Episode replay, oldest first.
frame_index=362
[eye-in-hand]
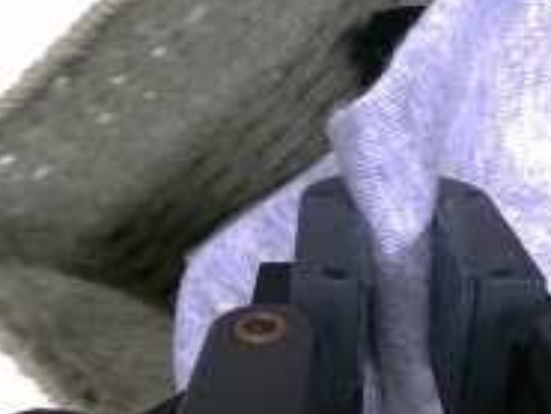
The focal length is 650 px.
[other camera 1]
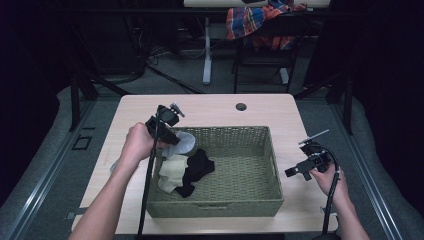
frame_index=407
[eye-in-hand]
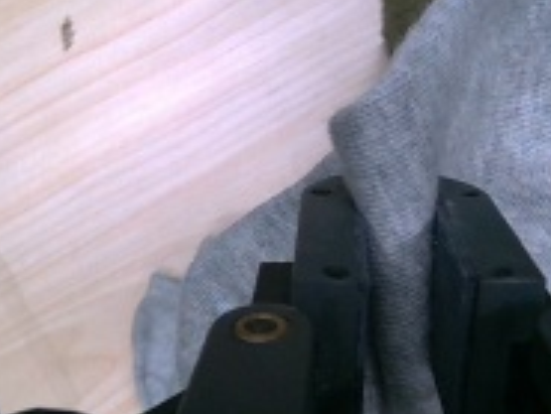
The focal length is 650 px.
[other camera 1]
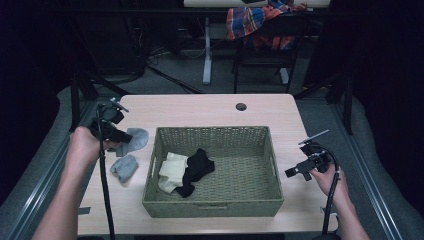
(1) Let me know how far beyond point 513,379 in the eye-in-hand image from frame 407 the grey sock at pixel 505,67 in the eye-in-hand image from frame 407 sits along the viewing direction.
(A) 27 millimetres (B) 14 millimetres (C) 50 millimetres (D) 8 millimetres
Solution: C
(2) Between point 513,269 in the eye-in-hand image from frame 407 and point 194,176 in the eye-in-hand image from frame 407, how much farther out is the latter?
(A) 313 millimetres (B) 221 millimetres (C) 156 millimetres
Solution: B
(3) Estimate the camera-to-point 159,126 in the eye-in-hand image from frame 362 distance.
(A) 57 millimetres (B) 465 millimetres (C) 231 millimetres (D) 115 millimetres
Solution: C
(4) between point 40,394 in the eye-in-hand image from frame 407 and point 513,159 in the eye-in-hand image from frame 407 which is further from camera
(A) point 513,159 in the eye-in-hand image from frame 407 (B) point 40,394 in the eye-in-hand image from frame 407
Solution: B
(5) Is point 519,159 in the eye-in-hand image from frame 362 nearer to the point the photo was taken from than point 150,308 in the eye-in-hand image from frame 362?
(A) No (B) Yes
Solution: B
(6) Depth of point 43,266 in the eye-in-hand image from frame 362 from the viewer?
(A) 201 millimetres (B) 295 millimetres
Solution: A
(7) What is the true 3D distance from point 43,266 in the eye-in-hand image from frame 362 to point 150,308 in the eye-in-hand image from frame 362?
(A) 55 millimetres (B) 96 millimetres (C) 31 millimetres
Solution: A
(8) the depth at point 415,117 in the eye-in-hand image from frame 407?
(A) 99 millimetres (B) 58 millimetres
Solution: A
